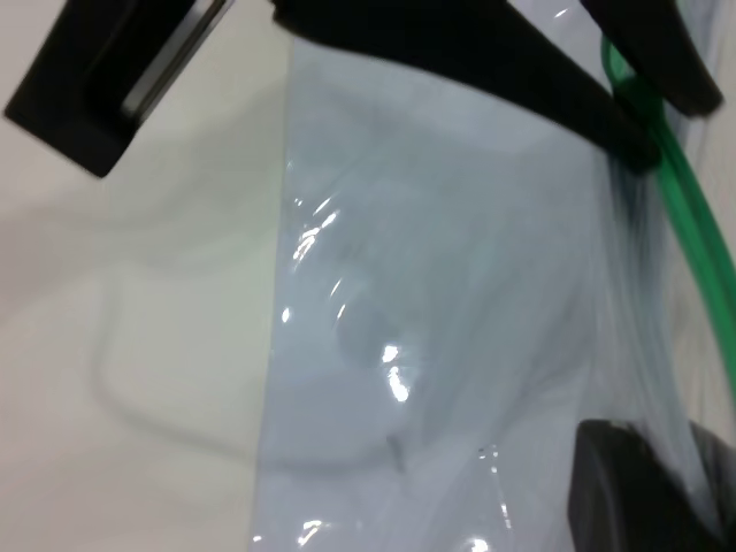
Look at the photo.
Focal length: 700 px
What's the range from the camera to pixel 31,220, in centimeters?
35.8 cm.
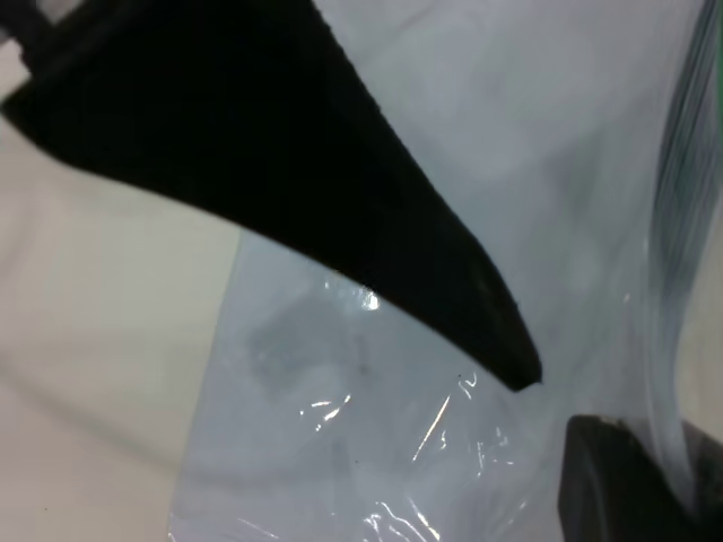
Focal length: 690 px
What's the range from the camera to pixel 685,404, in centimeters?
22.3 cm.
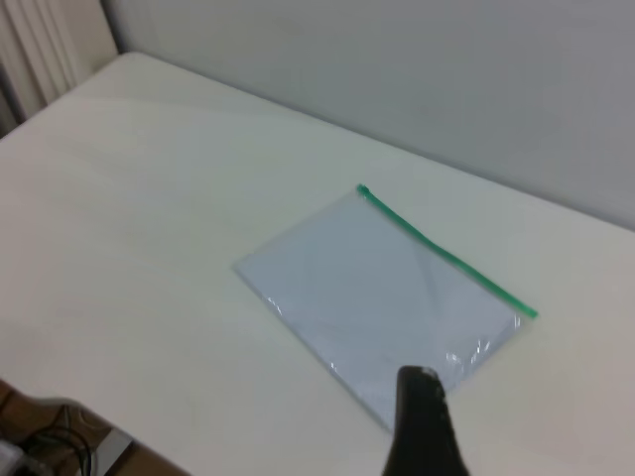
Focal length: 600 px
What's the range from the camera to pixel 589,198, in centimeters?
84.4 cm.
